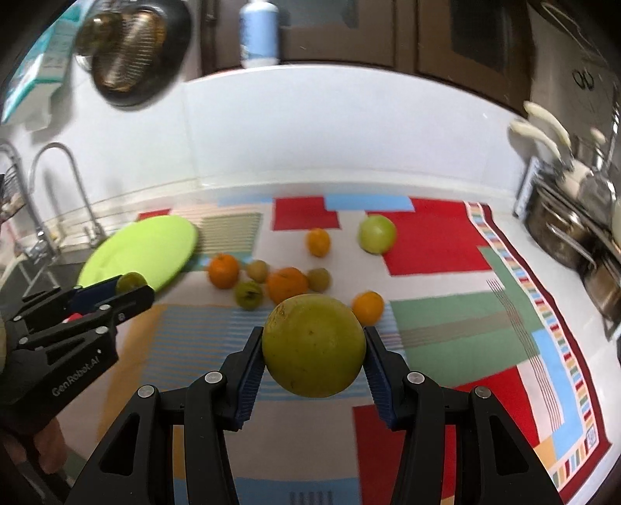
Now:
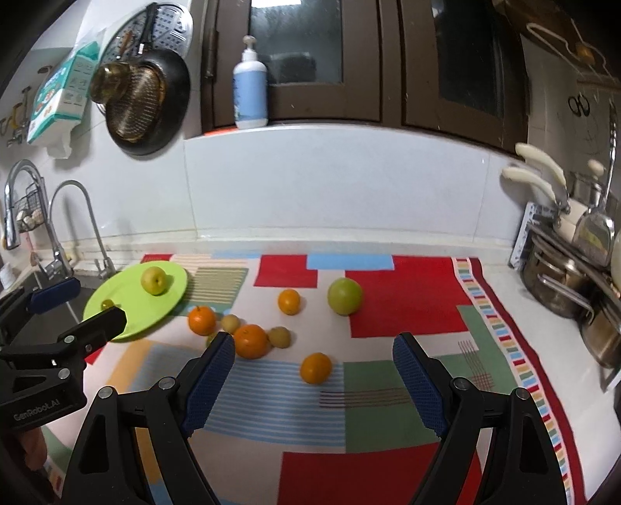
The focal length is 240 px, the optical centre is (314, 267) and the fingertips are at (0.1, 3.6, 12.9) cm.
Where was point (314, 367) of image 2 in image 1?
[369, 306]
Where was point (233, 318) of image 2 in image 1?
[261, 264]
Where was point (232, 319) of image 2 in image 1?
[260, 265]
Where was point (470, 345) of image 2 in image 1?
[497, 284]
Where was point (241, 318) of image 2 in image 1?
[268, 263]
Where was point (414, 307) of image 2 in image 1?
[441, 246]
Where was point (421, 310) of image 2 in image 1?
[449, 250]
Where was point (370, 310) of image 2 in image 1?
[401, 249]
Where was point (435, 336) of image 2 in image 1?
[466, 274]
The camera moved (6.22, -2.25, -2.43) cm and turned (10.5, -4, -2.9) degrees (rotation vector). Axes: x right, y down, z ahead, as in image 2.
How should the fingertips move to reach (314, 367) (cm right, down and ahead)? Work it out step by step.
Match in image 1: (369, 306)
Lens distortion: small
Without the rotation = (369, 306) rotated by (-10.5, 4, 2.9) degrees = (387, 358)
Parallax in x = 387 − 314 = 73 px
Pixels from centre = 387 − 314 = 73 px
Depth = (focal length × move right − pixels from centre × move ahead) / parallax = (240 × 6.22 − 73 × (-2.43)) / 73 = (1492.8 − (-177.39)) / 73 = 1670.19 / 73 = 22.9 cm
Right of the camera ≈ 0.0 cm
Down from the camera ≈ 10.1 cm
Offset = (right, down, depth) − fingertips = (0.0, 10.1, 22.9) − (0.1, 3.6, 12.9) = (-0.1, 6.5, 10.0) cm
Between the fingers? no
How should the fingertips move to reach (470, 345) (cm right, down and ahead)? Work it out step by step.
Match in image 1: (497, 284)
Lens distortion: too large to triangulate
Depth ≈ 26.1 cm
Right of the camera ≈ 21.1 cm
Down from the camera ≈ 10.6 cm
Offset = (right, down, depth) − fingertips = (21.1, 10.6, 26.1) − (0.1, 3.6, 12.9) = (21.0, 7.0, 13.2) cm
Between the fingers? no
